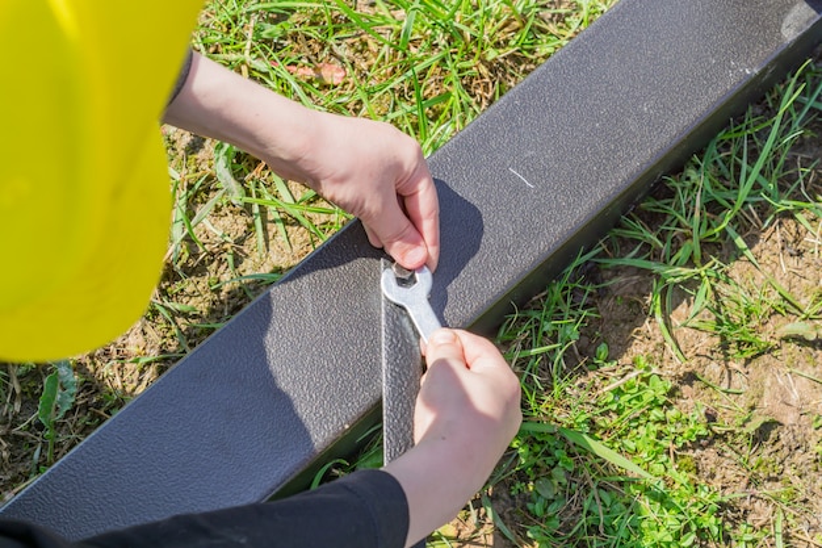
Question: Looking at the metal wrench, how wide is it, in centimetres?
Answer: Roughly 2.7 cm.

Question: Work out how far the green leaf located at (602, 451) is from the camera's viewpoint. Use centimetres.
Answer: I'd estimate 92.5 cm.

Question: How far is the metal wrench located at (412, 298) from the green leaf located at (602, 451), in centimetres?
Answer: ~18.0 cm

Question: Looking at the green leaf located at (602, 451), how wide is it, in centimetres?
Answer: Somewhere near 0.8 cm.

